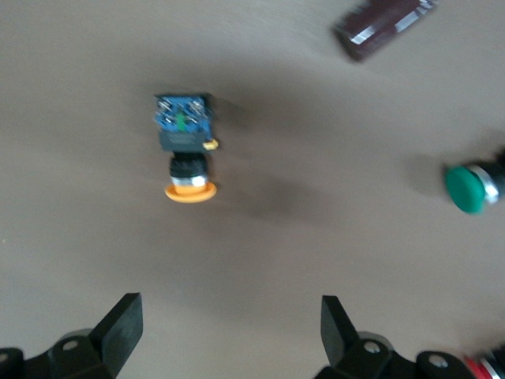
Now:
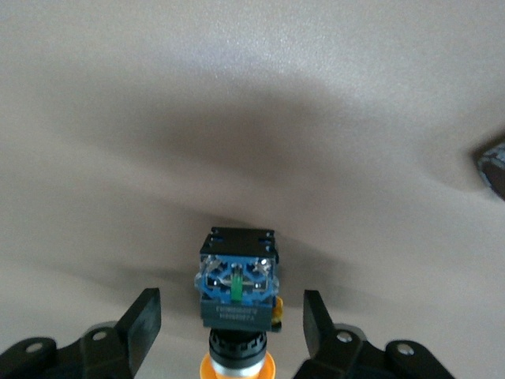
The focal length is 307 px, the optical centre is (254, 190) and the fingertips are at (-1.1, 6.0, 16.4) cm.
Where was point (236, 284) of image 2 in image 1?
[180, 119]
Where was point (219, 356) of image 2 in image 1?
[175, 172]
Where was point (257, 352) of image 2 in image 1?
[200, 168]
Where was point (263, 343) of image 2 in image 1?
[204, 164]
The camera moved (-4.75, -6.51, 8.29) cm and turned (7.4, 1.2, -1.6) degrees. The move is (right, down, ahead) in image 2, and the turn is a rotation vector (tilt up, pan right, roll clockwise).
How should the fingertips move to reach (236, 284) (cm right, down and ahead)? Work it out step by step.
Match in image 1: (180, 119)
Lens distortion: small
Corrected for the turn = (180, 119) rotated by (-7.4, -1.2, 1.6) degrees = (176, 157)
Disparity in y = 157 − 284 = -127 px
Pixels from centre = 157 − 190 = -33 px
Depth = (focal length × move down − pixels from centre × move ahead) / disparity = (307 × (-6.51) − (-33) × 8.29) / (-127) = (-1998.57 − (-273.57)) / (-127) = -1725 / (-127) = 13.6 cm
Right of the camera = (x − centre x) × depth / focal length = (236 − 254) × 13.6 / 307 = -0.8 cm
Down from the camera = (y − centre y) × depth / focal length = (284 − 190) × 13.6 / 307 = 4.2 cm
From the fingertips = (right, down, depth) − fingertips = (-0.8, 4.2, 13.6) − (-1.1, 6.0, 16.4) = (0.3, -1.8, -2.8) cm
Between the fingers? no
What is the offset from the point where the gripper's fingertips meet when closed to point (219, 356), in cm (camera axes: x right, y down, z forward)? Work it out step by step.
Match in image 1: (175, 172)
Lens distortion: small
Corrected for the turn = (175, 172) rotated by (-7.4, -1.2, 1.6) degrees = (168, 209)
Disparity in y = 209 − 356 = -147 px
Pixels from centre = 209 − 190 = 19 px
Depth = (focal length × move down − pixels from centre × move ahead) / disparity = (307 × (-6.51) − 19 × 8.29) / (-147) = (-1998.57 − 157.51) / (-147) = -2156.08 / (-147) = 14.7 cm
Right of the camera = (x − centre x) × depth / focal length = (219 − 254) × 14.7 / 307 = -1.7 cm
Down from the camera = (y − centre y) × depth / focal length = (356 − 190) × 14.7 / 307 = 7.9 cm
From the fingertips = (right, down, depth) − fingertips = (-1.7, 7.9, 14.7) − (-1.1, 6.0, 16.4) = (-0.6, 1.9, -1.7) cm
Between the fingers? no
